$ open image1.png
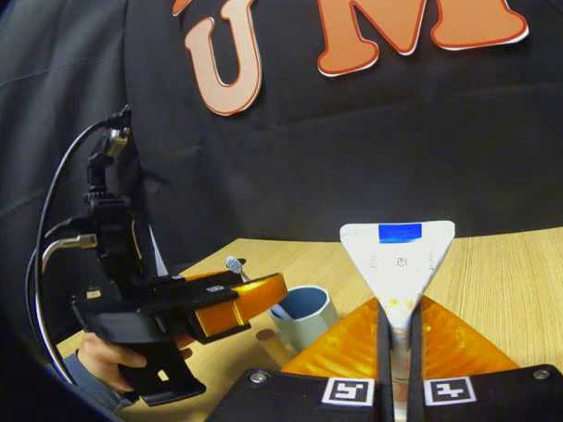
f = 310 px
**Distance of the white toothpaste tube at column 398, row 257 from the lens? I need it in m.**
The camera is 0.128 metres from the white toothpaste tube at column 398, row 257.

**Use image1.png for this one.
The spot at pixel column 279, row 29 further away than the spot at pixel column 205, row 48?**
no

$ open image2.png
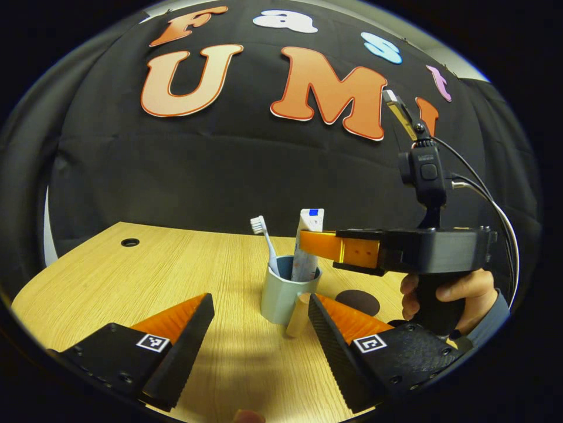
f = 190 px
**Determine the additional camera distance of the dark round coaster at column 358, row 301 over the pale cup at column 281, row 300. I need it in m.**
About 0.089 metres.

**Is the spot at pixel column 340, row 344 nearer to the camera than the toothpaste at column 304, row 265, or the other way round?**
It looks like the spot at pixel column 340, row 344 is nearer.

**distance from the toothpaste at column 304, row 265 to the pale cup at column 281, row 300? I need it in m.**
I'd say 0.069 metres.

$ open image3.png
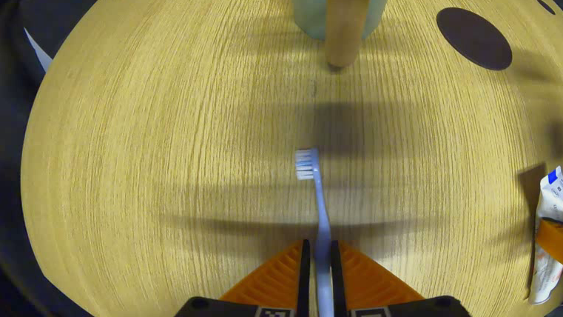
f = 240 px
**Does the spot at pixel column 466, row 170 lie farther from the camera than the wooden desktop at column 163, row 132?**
no

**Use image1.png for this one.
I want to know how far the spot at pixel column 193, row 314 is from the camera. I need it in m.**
The spot at pixel column 193, row 314 sits about 0.247 metres away.

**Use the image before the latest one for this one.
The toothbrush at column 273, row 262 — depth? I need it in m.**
0.257 metres.

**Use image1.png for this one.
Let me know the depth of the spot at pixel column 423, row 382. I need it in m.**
Estimated at 0.069 metres.

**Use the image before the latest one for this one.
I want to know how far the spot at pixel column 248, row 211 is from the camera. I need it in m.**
Close to 0.577 metres.

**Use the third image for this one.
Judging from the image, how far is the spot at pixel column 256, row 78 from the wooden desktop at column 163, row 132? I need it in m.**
I'd say 0.113 metres.

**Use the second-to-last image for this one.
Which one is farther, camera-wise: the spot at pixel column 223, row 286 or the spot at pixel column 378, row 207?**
The spot at pixel column 378, row 207 is further away.

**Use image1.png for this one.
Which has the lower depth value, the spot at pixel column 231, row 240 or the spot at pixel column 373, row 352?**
The spot at pixel column 373, row 352 is closest.

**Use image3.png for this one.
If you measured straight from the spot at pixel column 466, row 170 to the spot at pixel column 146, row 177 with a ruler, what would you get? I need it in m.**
Best guess: 0.317 metres.

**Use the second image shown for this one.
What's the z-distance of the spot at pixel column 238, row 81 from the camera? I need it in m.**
Maybe 0.407 metres.

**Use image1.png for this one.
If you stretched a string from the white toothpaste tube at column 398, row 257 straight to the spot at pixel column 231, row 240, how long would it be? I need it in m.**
About 0.867 metres.

